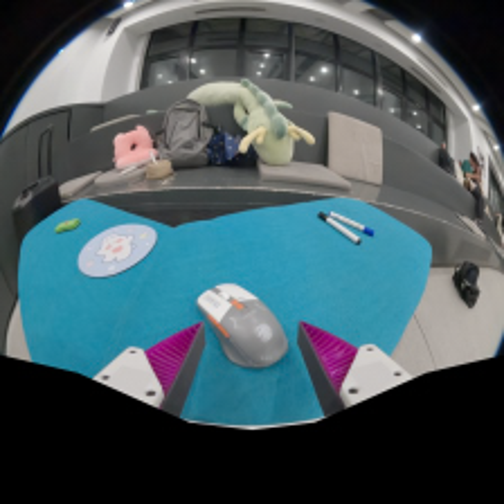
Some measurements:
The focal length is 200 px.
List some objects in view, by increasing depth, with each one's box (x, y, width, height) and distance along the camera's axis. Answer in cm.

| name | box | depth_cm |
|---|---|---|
| gray computer mouse | [198, 284, 90, 83] | 18.8 |
| round blue mouse pad | [79, 225, 79, 52] | 34.4 |
| beige cushion | [94, 164, 52, 23] | 80.8 |
| green dragon plush toy | [187, 79, 128, 85] | 84.2 |
| beige cushion | [259, 160, 92, 29] | 89.7 |
| gray backpack | [155, 99, 59, 70] | 93.9 |
| pink plush pillow | [112, 126, 46, 43] | 100.1 |
| dark blue bag | [207, 128, 49, 38] | 102.0 |
| beige cushion | [328, 112, 54, 72] | 107.4 |

